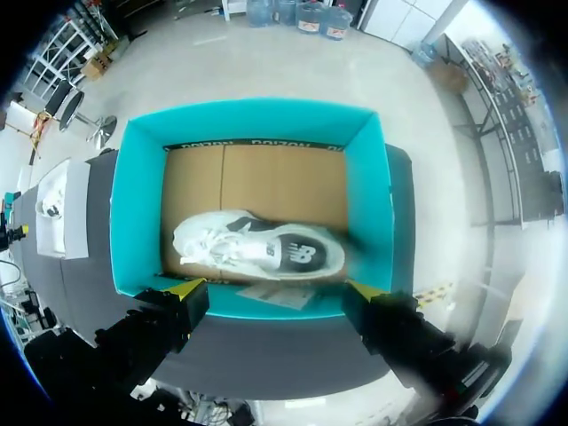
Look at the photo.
The distance between the camera and the spot at pixel (429, 193) comes out to 38.3 cm.
The distance between the camera and the spot at pixel (202, 154) comes out to 35.7 cm.
The distance between the camera and the spot at pixel (289, 190) comes out to 35.6 cm.
The distance between the camera and the spot at pixel (315, 283) comes out to 33.8 cm.
